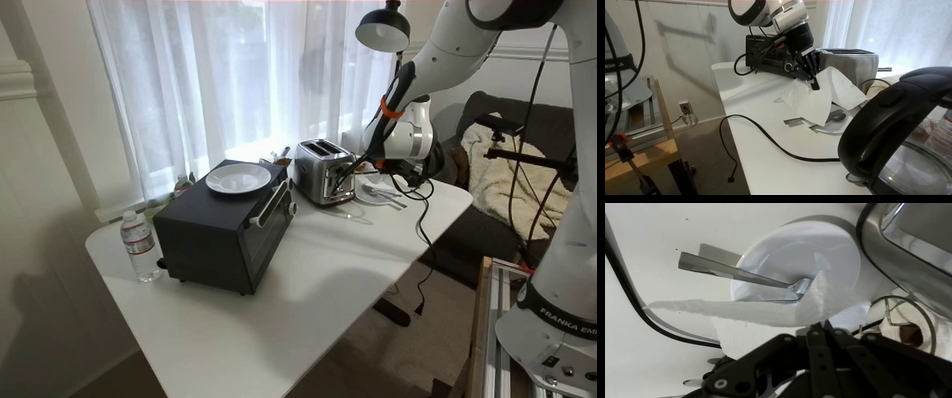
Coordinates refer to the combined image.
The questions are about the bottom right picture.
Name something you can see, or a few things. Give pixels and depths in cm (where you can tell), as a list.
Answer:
- paper towel (757, 312)
- plate (786, 261): 23.5 cm

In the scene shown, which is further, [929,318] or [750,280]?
[929,318]

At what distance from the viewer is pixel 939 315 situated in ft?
0.955

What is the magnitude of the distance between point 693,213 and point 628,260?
0.083m

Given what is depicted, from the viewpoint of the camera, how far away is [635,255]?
0.195m

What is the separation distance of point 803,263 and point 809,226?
0.047 meters

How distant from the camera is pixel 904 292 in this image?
0.340 meters

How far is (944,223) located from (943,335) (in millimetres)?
203

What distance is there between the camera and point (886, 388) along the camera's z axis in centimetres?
7.3

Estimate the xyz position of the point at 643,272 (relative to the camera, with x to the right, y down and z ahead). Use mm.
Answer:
(-142, -31, 209)

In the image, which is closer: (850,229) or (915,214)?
(915,214)

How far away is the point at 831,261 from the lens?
0.824 feet

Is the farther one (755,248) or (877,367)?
(755,248)

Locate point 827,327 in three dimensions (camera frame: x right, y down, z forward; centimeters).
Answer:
(3.3, 1.8, 13.7)

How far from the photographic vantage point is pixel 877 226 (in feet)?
0.661

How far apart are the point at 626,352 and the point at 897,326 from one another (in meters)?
0.440

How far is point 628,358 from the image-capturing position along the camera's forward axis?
29.3 cm

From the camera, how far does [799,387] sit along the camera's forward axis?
85 mm
